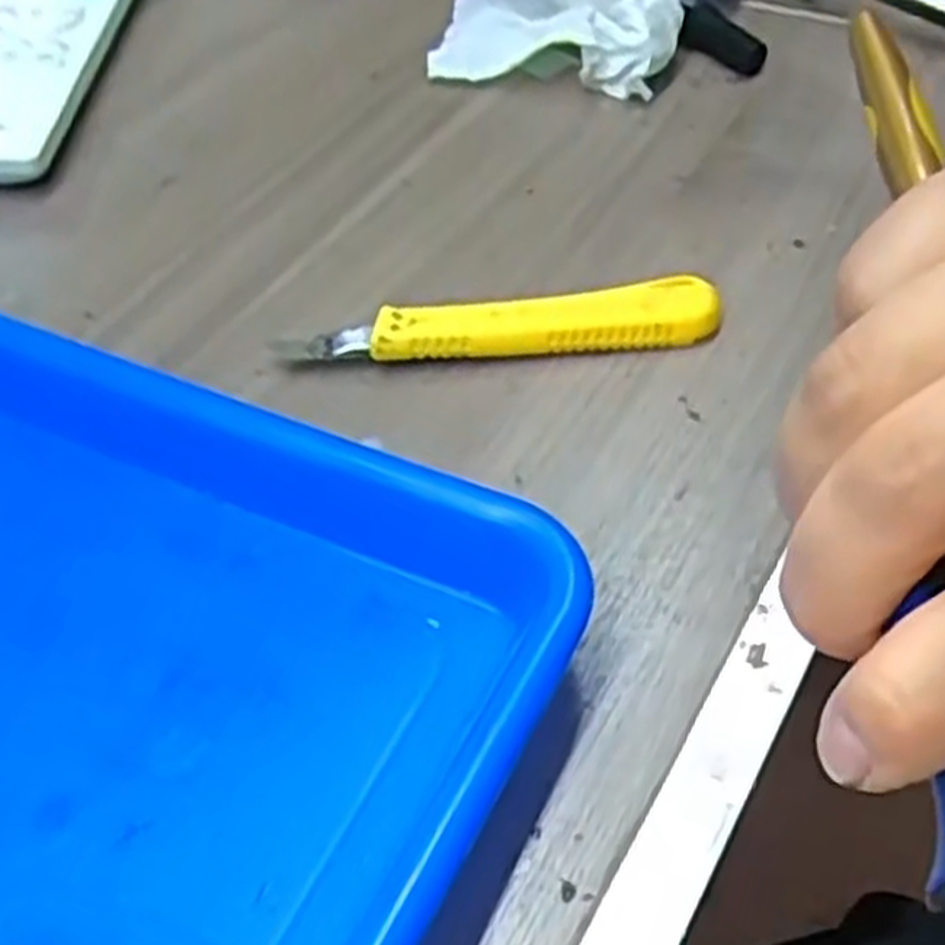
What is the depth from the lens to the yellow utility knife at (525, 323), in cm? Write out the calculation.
Opposite edges: (276, 354), (721, 306)
Real size across the view ≈ 14.3 cm
Apparent size = √((721 - 276)² + (354 - 306)²) = 448 px
Focal length ≈ 1080 px
Distance from the camera = focal length · real size / apparent size = 1080 · 14.3 / 448 = 34.5 cm
